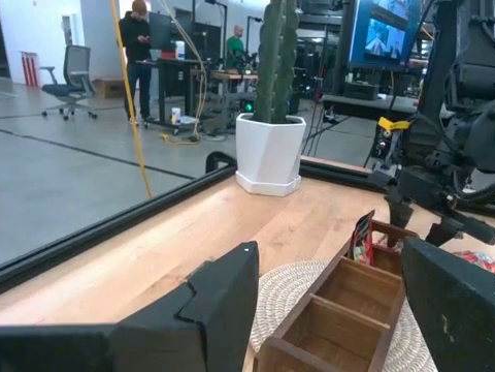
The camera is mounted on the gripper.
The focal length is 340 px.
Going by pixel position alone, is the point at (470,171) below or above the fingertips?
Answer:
above
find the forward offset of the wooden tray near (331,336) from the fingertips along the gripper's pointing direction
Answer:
approximately 13.0 cm
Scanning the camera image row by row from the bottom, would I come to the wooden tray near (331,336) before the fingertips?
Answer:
yes
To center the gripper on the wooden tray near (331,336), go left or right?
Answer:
right
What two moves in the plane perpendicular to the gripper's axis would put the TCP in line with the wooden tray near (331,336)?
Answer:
right 1.9 cm, then down 16.1 cm
